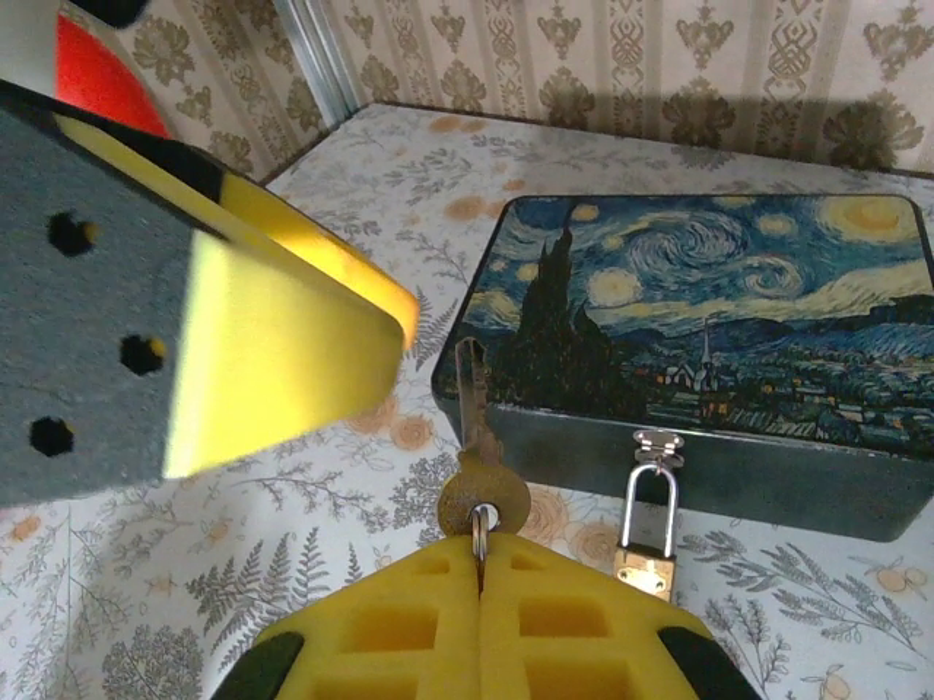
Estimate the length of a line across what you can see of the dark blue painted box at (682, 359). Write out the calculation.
Real size ~ 19.1 cm
Edges: (682, 196), (682, 506)
Size in the image = 506 - 196 = 310 px
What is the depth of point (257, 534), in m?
0.374
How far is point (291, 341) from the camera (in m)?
0.084
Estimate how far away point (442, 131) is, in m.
0.675
